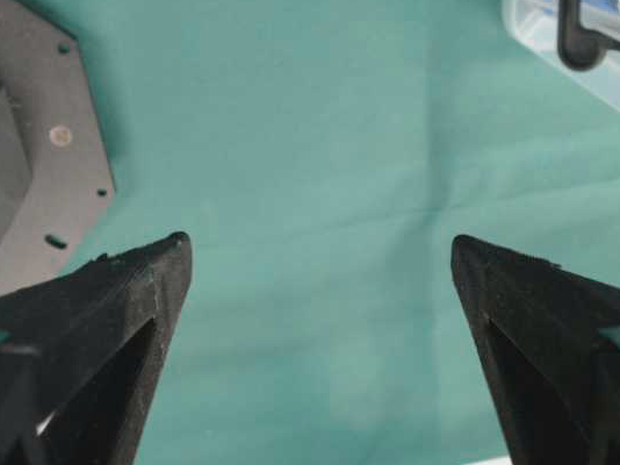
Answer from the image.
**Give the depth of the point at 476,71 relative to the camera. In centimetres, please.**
42.6

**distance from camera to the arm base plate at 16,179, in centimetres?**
39.8

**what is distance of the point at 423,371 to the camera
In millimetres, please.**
525

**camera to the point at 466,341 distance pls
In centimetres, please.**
51.9

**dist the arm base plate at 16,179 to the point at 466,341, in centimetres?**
31.1

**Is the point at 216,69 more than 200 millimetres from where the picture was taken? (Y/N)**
Y

